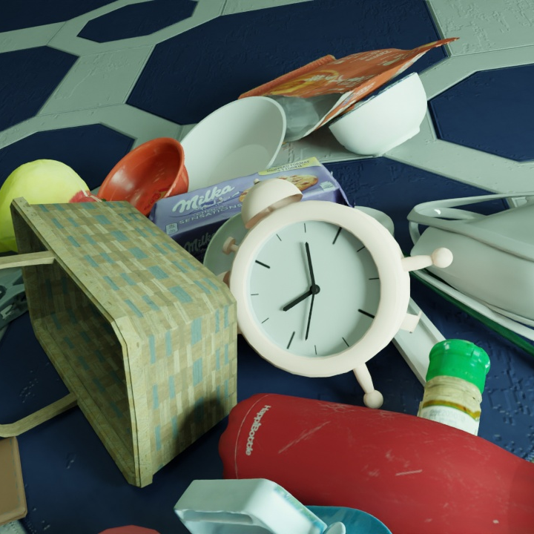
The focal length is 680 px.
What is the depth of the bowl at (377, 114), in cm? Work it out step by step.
Opposite edges: (337, 141), (425, 90)
Physical span ≈ 11.7 cm
Apparent span = √((425 - 337)² + (141 - 90)²) = 102 px
Depth = focal length · physical span / apparent span = 680 · 11.7 / 102 = 78.0 cm
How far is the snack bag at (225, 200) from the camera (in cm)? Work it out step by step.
Opposite edges: (166, 234), (330, 172)
Physical span ≈ 17.5 cm
Apparent span = √((330 - 166)² + (234 - 172)²) = 175 px
Depth = focal length · physical span / apparent span = 680 · 17.5 / 175 = 68.0 cm
